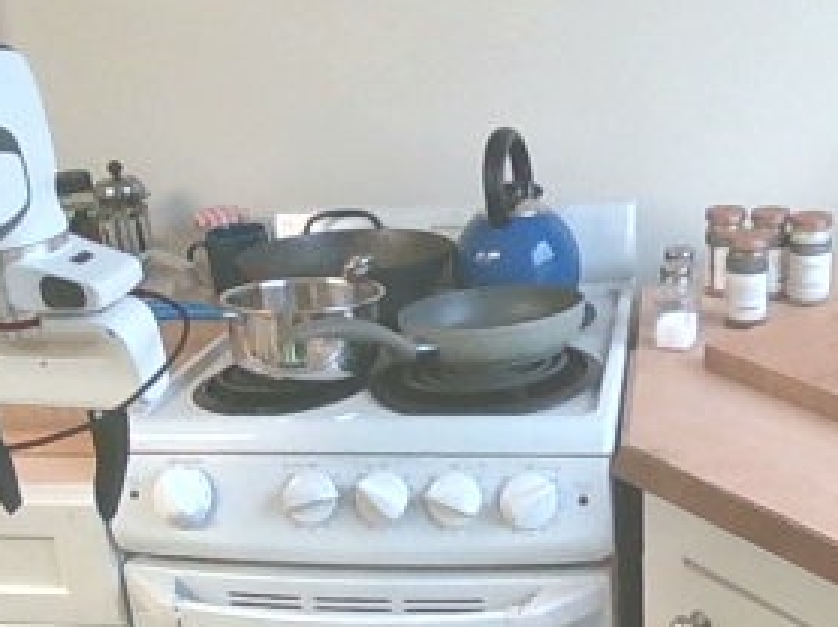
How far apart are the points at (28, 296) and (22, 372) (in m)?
0.074
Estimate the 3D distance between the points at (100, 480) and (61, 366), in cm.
9.7
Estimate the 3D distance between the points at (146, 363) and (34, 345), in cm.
8.3
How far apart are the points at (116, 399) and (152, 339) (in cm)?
5.0
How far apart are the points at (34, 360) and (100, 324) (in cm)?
7.2
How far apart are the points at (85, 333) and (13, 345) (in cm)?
6.4
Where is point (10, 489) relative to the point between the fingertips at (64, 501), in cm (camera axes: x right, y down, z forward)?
-4.2, -0.9, -0.1
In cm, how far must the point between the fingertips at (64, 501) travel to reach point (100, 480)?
5.3
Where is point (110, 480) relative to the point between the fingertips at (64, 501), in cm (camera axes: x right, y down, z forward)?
4.5, -1.9, -3.4
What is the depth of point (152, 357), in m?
0.844
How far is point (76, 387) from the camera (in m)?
0.847
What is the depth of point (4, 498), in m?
0.917
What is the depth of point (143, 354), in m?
0.833
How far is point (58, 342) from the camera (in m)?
0.838
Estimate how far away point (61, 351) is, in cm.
84.1
